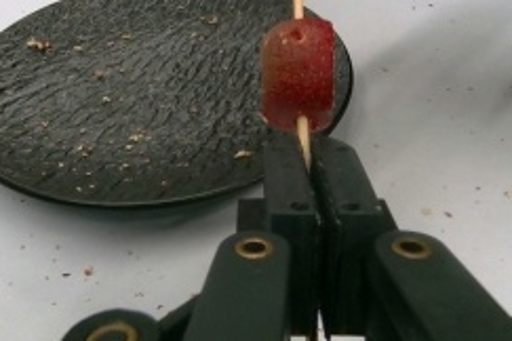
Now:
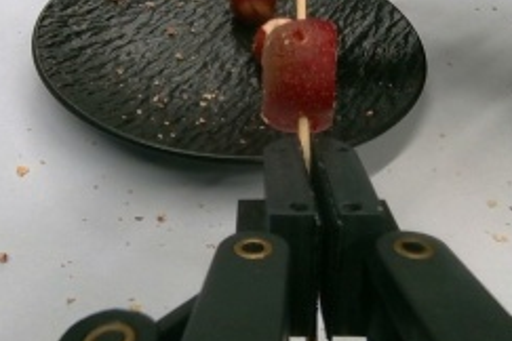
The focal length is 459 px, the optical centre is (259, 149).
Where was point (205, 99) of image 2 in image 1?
[131, 142]
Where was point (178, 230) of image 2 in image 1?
[106, 282]
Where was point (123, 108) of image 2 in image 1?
[44, 163]
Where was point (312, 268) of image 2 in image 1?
on the gripper
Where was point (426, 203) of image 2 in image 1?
hidden
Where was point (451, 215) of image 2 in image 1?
hidden
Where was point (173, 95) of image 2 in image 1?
[99, 142]
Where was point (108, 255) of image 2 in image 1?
[33, 319]
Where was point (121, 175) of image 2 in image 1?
[48, 232]
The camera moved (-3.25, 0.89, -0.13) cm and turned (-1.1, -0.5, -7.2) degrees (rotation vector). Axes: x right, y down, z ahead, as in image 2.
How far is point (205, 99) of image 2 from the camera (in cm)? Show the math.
Match in image 1: (131, 142)
Lens distortion: small
Without the rotation = (131, 142) rotated by (1.1, 0.5, 7.2) degrees = (138, 118)
Shift in x = 138 − 205 = -67 px
Pixels from centre = 138 − 259 = -121 px
Depth = (focal length × move right − pixels from centre × move ahead) ÷ shift = (459 × (-3.25) − (-121) × (-0.13)) ÷ (-67) = (-1491.75 − 15.73) ÷ (-67) = -1507.48 ÷ (-67) = 22.5 cm
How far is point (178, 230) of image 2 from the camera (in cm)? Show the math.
Match in image 1: (106, 282)
Lens distortion: small
Without the rotation = (106, 282) rotated by (1.1, 0.5, 7.2) degrees = (96, 252)
Shift in x = 96 − 178 = -82 px
Pixels from centre = 96 − 259 = -163 px
Depth = (focal length × move right − pixels from centre × move ahead) ÷ shift = (459 × (-3.25) − (-163) × (-0.13)) ÷ (-82) = (-1491.75 − 21.19) ÷ (-82) = -1512.94 ÷ (-82) = 18.5 cm
